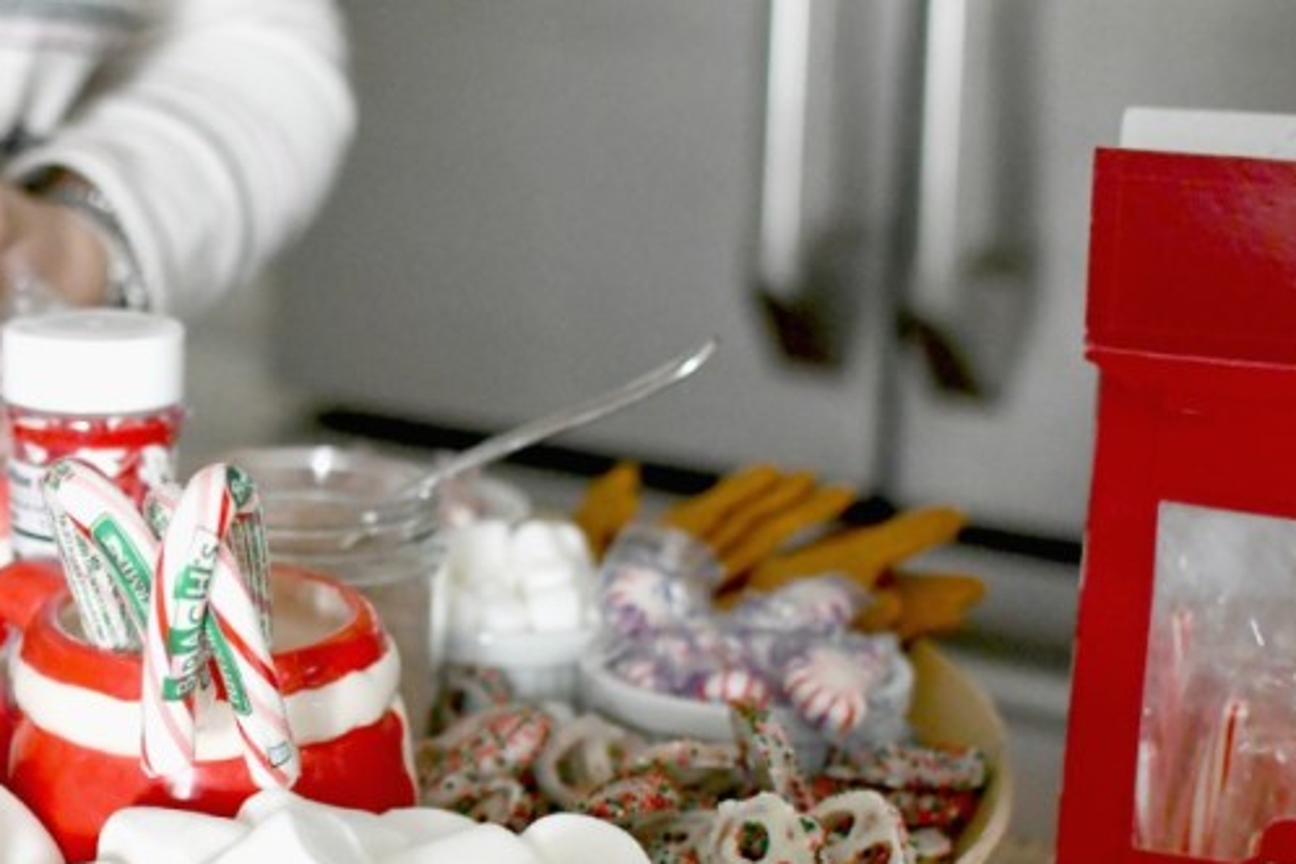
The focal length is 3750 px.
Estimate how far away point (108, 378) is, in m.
1.04
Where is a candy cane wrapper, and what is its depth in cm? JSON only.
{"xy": [134, 589], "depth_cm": 96.7}
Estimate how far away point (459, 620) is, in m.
1.16
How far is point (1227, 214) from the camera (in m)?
0.95
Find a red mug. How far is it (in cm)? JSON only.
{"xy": [102, 722], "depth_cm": 98.3}
